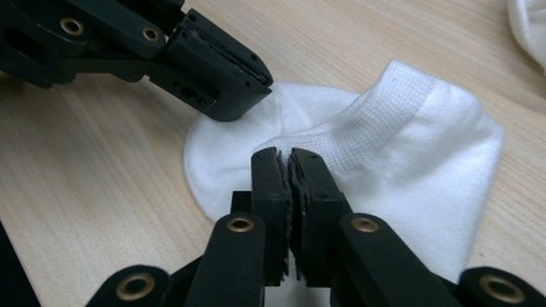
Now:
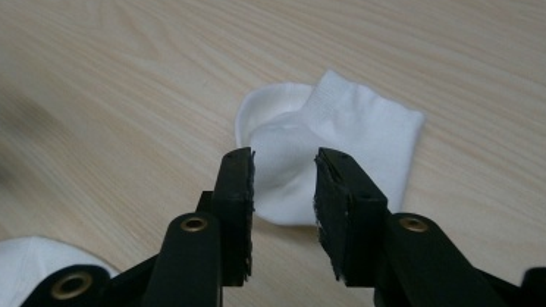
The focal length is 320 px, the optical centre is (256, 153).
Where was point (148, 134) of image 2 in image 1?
[373, 8]
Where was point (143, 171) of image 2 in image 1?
[373, 41]
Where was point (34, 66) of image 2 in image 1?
out of view
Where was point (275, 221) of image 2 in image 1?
out of view
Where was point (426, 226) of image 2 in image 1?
on the gripper
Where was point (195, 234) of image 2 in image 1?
on the gripper
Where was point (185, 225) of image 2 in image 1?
on the gripper
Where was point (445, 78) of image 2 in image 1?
out of view
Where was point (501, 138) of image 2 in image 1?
out of view
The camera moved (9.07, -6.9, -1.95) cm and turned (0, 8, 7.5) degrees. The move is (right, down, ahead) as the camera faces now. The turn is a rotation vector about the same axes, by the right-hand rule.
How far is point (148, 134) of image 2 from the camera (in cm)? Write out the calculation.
Same point in image 1: (373, 8)
Lens distortion: small
With the camera's turn undone = (373, 8) rotated by (0, -8, -7.5) degrees = (306, 2)
Disparity in x = 306 - 148 = 158 px
Pixels from centre = 306 - 256 = 50 px
Depth = (focal length * move right - pixels from centre * move ahead) / disparity = (320 * 9.07 - 50 * (-1.95)) / 158 = (2902.4 - (-97.5)) / 158 = 2999.9 / 158 = 19.0 cm
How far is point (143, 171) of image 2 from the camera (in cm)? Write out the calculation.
Same point in image 1: (373, 41)
Lens distortion: small
With the camera's turn undone = (373, 41) rotated by (0, -8, -7.5) degrees = (310, 34)
Disparity in x = 310 - 143 = 167 px
Pixels from centre = 310 - 256 = 54 px
Depth = (focal length * move right - pixels from centre * move ahead) / disparity = (320 * 9.07 - 54 * (-1.95)) / 167 = (2902.4 - (-105.3)) / 167 = 3007.7 / 167 = 18.0 cm
